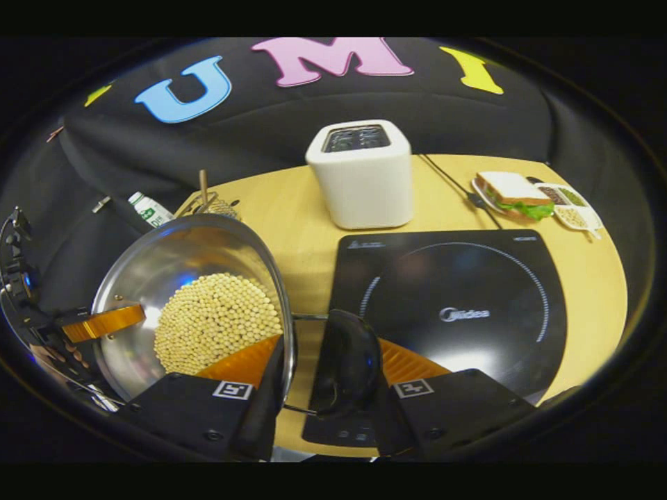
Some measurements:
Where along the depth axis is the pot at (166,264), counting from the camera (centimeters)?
18.9
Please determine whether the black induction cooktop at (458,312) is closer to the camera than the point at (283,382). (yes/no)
no
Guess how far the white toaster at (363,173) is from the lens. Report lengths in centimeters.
22.2
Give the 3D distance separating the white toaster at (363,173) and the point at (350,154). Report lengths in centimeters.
3.1
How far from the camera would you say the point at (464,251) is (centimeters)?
21.0
